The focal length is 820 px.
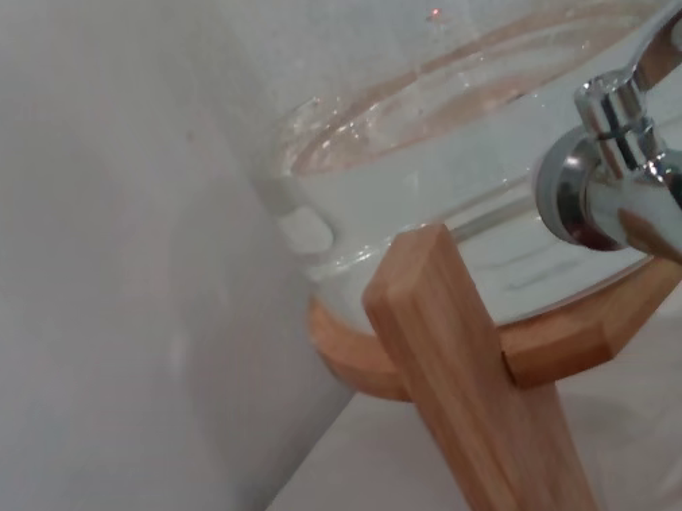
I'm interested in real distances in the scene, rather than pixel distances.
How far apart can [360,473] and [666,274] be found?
192 mm

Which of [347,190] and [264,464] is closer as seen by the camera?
[347,190]

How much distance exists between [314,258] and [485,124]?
7.3 centimetres

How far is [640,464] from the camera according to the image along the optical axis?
11.97 inches

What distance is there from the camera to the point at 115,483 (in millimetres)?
339

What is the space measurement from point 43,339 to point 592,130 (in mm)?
226

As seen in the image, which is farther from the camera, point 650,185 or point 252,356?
point 252,356

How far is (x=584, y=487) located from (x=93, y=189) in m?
0.220

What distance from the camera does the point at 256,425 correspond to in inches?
15.64

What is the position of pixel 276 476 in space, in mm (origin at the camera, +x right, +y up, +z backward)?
(-31, -108, -403)

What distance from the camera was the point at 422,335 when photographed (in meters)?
0.189

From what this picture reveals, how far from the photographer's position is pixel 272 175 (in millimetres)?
243

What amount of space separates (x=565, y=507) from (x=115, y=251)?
0.682ft

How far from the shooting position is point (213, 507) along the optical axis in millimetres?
375

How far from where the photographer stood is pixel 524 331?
0.222 meters

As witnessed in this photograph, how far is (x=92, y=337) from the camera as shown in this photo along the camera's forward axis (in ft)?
1.100

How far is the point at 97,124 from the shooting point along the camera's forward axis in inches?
13.52

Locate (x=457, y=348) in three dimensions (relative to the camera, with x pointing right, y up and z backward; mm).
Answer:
(28, -22, -197)

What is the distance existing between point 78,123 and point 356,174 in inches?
6.43

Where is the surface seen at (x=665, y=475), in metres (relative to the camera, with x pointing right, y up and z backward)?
(0.115, -0.078, -0.295)

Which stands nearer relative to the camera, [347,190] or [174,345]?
[347,190]
